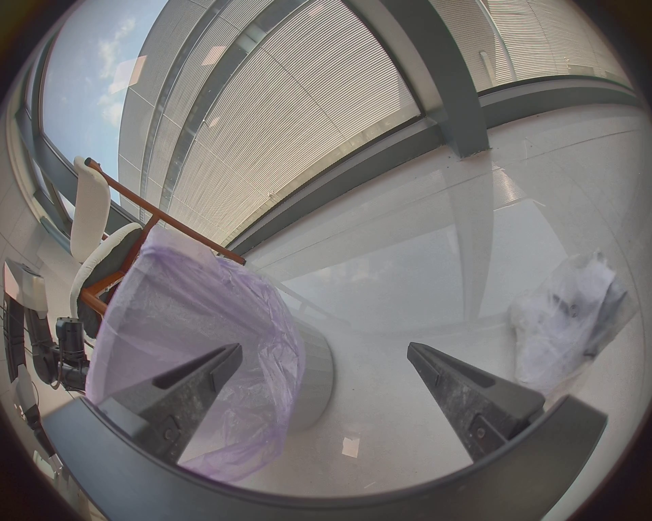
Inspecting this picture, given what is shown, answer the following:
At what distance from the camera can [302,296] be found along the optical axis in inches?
13.50

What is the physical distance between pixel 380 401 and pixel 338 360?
8.1 centimetres

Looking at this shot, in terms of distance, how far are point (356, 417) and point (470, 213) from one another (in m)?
0.304

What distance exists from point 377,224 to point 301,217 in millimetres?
287

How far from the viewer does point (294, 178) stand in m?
0.532

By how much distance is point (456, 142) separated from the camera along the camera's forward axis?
0.224m

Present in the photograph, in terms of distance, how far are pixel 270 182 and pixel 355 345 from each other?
1.821 feet

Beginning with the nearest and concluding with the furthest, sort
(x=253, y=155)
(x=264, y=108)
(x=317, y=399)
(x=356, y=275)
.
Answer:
(x=317, y=399)
(x=356, y=275)
(x=264, y=108)
(x=253, y=155)

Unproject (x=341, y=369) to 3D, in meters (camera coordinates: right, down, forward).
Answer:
(0.022, 0.146, 0.216)

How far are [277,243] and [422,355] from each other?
1.761 ft

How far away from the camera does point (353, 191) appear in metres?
0.417

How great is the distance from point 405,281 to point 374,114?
39.7 cm

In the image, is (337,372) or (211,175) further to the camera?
(211,175)

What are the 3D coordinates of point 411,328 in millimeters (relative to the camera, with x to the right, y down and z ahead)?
(102, 78, 187)

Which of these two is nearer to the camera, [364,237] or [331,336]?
[331,336]

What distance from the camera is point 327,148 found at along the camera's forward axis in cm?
43.4

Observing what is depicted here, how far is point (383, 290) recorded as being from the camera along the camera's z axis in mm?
237

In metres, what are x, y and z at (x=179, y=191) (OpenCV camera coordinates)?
(-0.647, -0.314, 0.612)

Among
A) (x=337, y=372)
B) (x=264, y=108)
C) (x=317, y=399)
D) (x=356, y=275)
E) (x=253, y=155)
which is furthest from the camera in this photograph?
(x=253, y=155)

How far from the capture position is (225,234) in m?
0.817

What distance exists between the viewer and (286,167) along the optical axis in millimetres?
502

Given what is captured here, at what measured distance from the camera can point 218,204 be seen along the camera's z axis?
66.5cm
